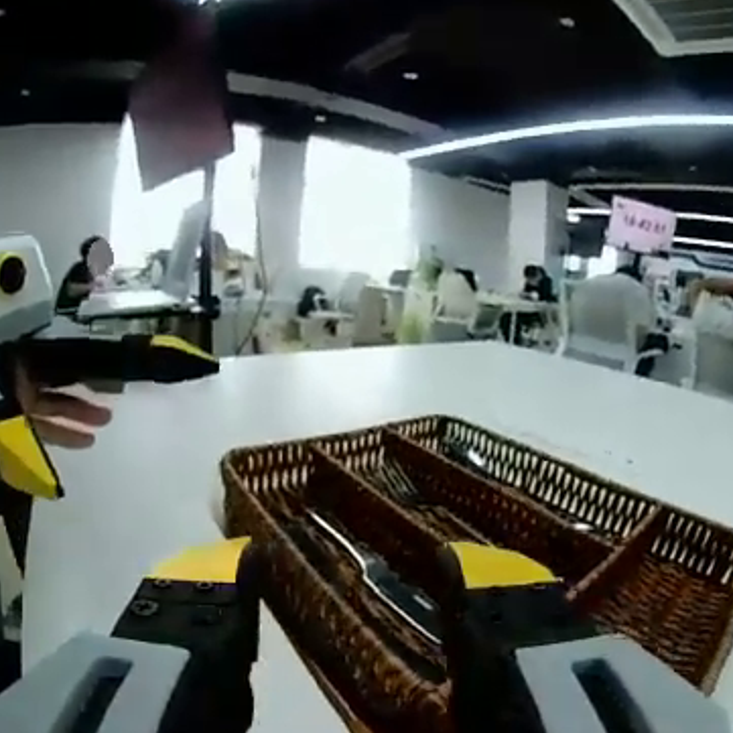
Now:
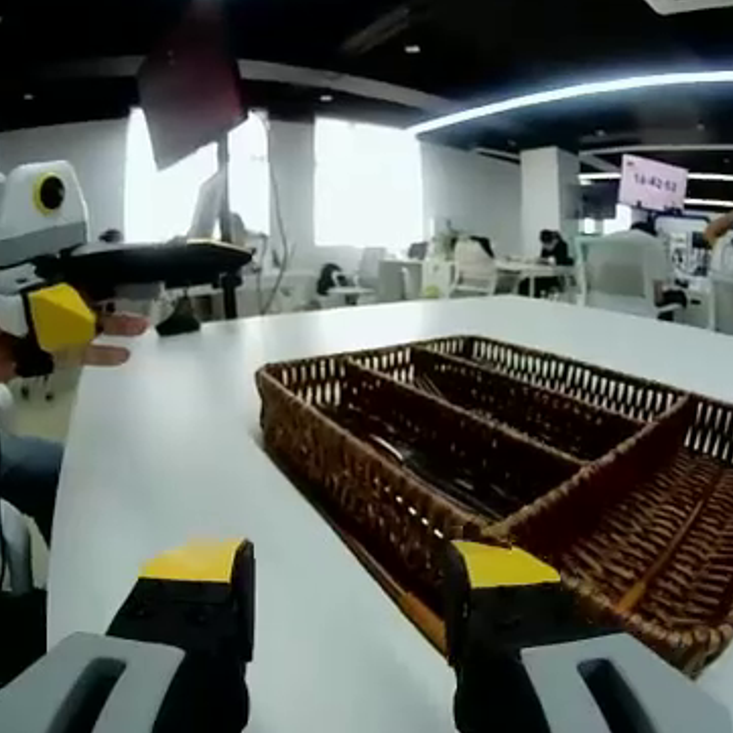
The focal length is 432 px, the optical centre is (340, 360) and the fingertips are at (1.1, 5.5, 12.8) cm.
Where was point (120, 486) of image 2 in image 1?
[87, 572]
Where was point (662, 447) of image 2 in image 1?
[627, 565]
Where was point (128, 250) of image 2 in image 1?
[94, 337]
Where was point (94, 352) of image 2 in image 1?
[59, 432]
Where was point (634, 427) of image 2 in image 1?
[601, 552]
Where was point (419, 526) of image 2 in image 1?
[375, 654]
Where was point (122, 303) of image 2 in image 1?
[85, 391]
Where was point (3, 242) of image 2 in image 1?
out of view
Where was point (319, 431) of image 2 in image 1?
[280, 551]
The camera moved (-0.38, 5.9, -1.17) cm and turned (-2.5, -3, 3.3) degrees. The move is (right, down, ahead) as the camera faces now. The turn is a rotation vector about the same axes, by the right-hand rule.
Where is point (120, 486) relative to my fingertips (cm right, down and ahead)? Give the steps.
Match in image 1: (87, 572)
Lens distortion: too large to triangulate
Depth by eye ≈ 25.4 cm
Right of the camera ≈ -14.7 cm
Down from the camera ≈ 8.5 cm
Offset = (right, down, depth) − fingertips = (-14.7, 8.5, 25.4) − (1.1, 5.5, 12.8) = (-15.8, 3.0, 12.6) cm
Would closing now pinch that exact spot? no
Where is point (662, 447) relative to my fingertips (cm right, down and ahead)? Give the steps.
Match in image 1: (627, 565)
Lens distortion: too large to triangulate
Depth by eye ≈ 22.8 cm
Right of the camera ≈ 21.9 cm
Down from the camera ≈ 5.9 cm
Offset = (right, down, depth) − fingertips = (21.9, 5.9, 22.8) − (1.1, 5.5, 12.8) = (20.8, 0.4, 10.0) cm
Would closing now pinch that exact spot? no
